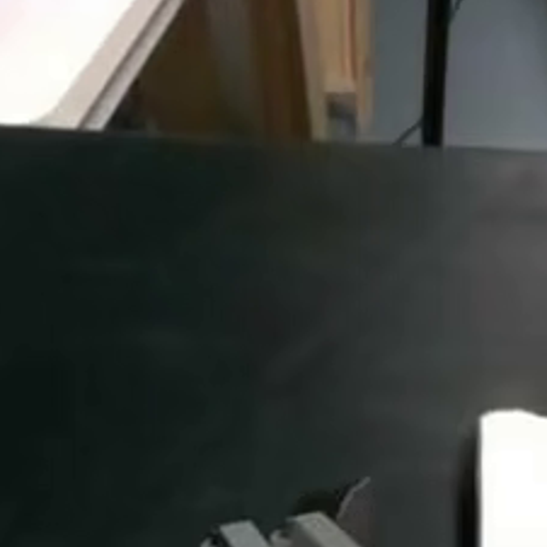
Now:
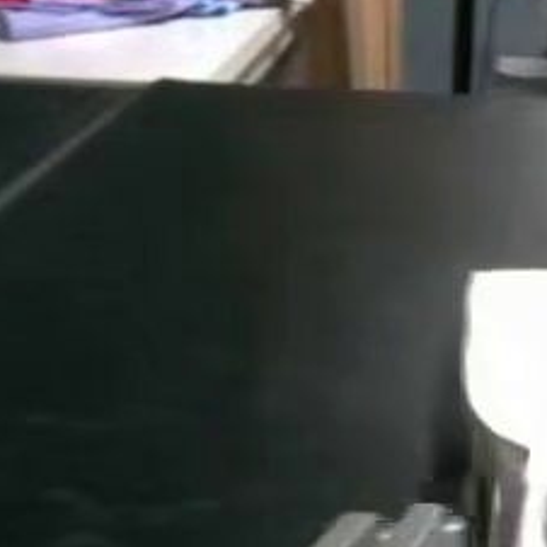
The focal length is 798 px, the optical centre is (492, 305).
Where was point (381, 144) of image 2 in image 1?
[314, 301]
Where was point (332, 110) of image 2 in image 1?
[240, 203]
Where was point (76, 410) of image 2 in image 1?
out of view
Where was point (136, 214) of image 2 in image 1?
out of view
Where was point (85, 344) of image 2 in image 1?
out of view
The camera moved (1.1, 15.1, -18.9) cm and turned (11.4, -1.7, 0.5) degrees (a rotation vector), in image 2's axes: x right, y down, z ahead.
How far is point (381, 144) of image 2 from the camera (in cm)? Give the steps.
Same point in image 1: (314, 301)
Lens distortion: small
Without the rotation = (314, 301) rotated by (-11.4, 1.7, -0.5) degrees = (336, 463)
Parallax in y = 463 - 144 = 319 px
Pixels from centre = 463 - 305 = 158 px
Depth = (focal length * move down - pixels from centre * move ahead) / parallax = (798 * 15.1 - 158 * (-18.9)) / 319 = (12049.8 - (-2986.2)) / 319 = 15036 / 319 = 47.1 cm
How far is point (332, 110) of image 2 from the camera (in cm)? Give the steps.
Same point in image 1: (240, 203)
Lens distortion: small
Without the rotation = (240, 203) rotated by (-11.4, 1.7, -0.5) degrees = (267, 365)
Parallax in y = 365 - 110 = 255 px
Pixels from centre = 365 - 305 = 60 px
Depth = (focal length * move down - pixels from centre * move ahead) / parallax = (798 * 15.1 - 60 * (-18.9)) / 255 = (12049.8 - (-1134)) / 255 = 13183.8 / 255 = 51.7 cm
